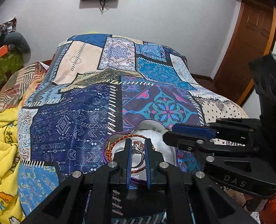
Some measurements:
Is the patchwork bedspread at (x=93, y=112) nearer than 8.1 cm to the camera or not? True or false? false
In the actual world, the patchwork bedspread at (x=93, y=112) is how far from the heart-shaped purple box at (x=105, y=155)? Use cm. Around 9.3 cm.
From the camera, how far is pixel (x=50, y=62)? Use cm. Looks like 60.5 cm.
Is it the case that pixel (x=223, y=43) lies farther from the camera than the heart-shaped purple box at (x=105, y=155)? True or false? true
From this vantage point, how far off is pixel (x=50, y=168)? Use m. The camera is 0.144 m from pixel (x=50, y=168).
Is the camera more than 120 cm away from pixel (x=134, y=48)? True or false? false
